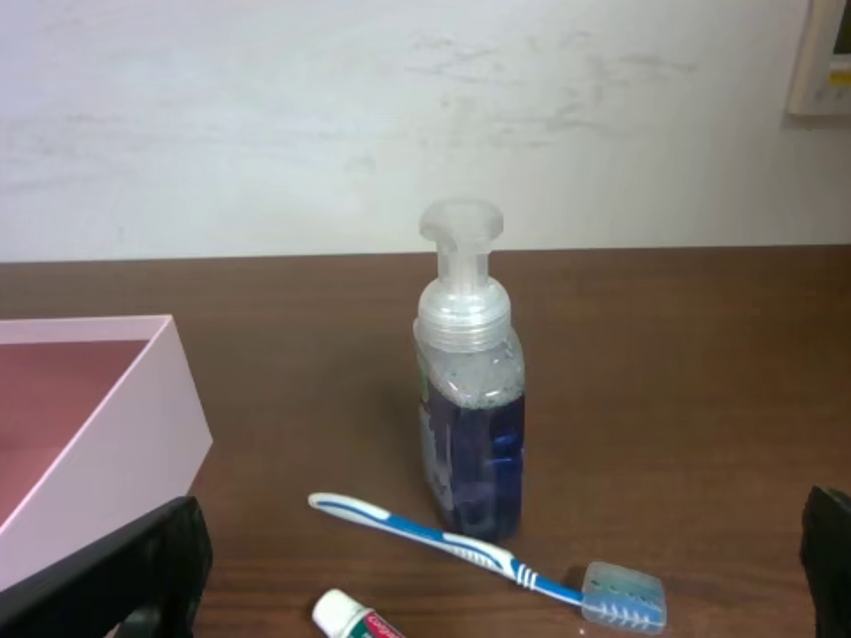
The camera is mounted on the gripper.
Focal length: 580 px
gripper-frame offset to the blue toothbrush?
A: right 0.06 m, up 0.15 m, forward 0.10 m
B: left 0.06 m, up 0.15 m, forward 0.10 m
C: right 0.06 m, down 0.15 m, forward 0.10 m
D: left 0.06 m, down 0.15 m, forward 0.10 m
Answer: C
